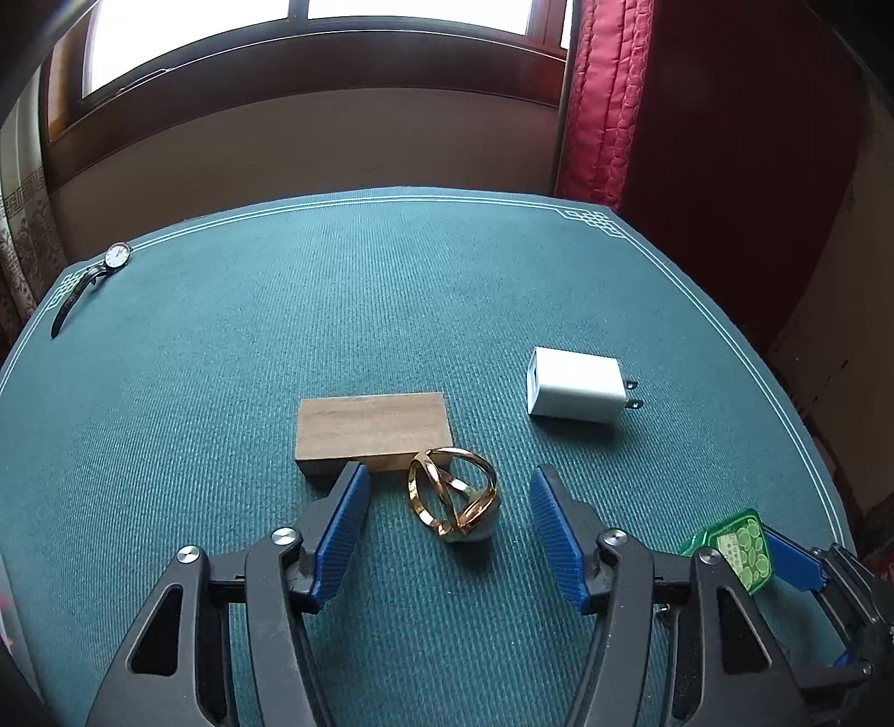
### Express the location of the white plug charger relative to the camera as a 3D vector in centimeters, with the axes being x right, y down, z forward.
(5.2, 0.3, 14.0)

